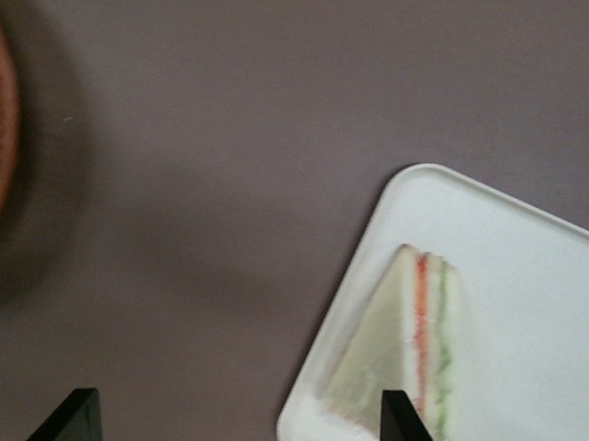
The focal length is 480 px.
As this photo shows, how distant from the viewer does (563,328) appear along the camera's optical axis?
379 millimetres

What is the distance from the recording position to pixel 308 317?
0.384 m

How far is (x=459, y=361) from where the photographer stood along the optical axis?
383mm

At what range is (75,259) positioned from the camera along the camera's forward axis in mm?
382

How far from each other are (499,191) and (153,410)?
334 mm

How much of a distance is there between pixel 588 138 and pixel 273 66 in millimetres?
243

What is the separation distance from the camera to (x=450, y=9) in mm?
362

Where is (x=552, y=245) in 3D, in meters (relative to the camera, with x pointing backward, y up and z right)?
(-0.375, -0.019, 0.200)

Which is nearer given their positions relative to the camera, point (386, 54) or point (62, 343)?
point (386, 54)

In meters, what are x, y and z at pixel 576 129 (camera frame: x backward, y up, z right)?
(-0.367, 0.068, 0.211)

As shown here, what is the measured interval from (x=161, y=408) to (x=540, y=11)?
16.89 inches

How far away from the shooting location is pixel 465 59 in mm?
364

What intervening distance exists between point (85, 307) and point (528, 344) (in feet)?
1.184

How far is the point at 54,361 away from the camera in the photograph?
39.0cm

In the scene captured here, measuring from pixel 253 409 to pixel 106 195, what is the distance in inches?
8.40

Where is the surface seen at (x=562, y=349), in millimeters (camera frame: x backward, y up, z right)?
(-381, -103, 214)

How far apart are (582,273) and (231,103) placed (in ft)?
0.994

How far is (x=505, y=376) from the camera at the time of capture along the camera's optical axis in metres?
0.384

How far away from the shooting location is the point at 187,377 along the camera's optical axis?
390mm
